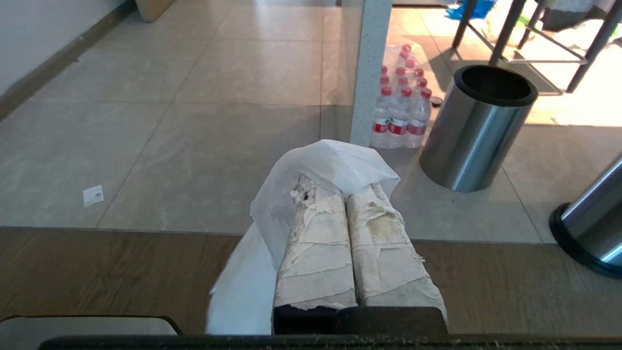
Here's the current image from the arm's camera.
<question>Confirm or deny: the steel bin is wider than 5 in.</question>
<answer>Yes.</answer>
